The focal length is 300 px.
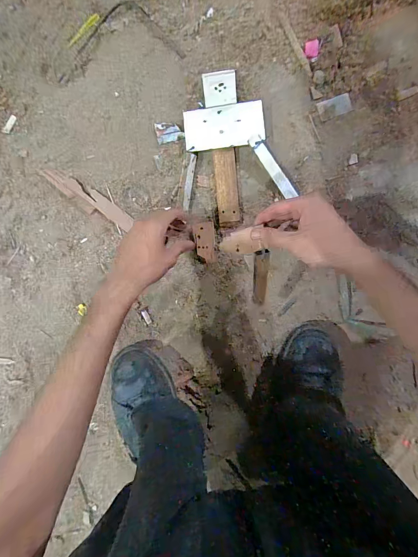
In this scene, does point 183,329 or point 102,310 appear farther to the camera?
point 183,329

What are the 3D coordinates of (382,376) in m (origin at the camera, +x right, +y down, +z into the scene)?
(0.315, 0.177, 0.543)

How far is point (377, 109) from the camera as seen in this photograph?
48.4 centimetres

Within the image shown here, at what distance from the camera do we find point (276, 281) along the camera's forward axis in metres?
0.511

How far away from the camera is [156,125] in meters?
0.468

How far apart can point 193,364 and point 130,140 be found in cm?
39.0

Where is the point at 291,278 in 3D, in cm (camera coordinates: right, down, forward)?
(14.2, -0.1, 50.9)

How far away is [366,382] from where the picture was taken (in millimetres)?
540

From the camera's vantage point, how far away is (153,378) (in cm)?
47.9

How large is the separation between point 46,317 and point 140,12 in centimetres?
50.3

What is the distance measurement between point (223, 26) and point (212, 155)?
196 millimetres

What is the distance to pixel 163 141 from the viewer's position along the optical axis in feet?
1.560

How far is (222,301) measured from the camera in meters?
0.516

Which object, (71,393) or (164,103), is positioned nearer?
(71,393)

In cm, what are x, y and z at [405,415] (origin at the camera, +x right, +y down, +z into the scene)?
(36.4, 25.3, 55.7)

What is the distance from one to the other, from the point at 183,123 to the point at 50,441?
1.484 feet

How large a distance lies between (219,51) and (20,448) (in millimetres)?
579

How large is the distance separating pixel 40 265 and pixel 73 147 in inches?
7.77

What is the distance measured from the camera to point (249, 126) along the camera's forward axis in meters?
0.464

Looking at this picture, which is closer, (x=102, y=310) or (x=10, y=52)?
(x=102, y=310)

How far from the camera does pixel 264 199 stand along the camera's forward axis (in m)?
0.496
